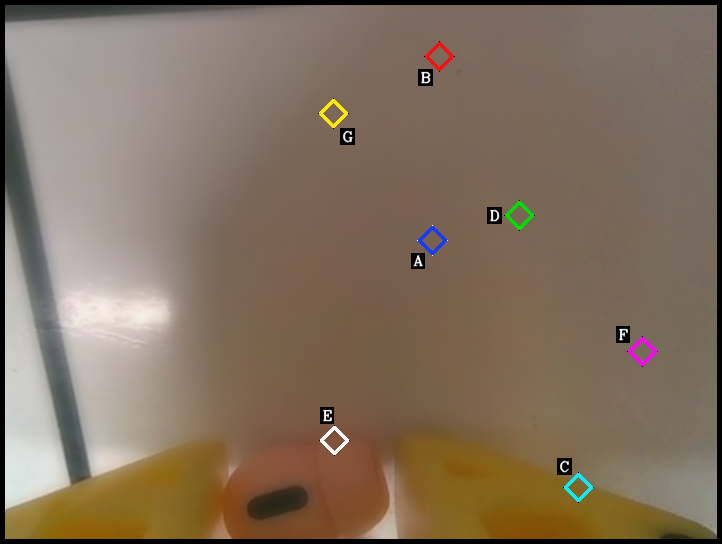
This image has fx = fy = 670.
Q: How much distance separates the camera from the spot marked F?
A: 0.087 metres
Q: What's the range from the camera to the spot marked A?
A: 0.083 metres
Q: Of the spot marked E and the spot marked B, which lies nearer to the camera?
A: the spot marked B
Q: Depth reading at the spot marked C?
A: 0.077 metres
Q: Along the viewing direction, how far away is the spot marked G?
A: 0.077 metres
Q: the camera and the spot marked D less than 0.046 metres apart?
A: no
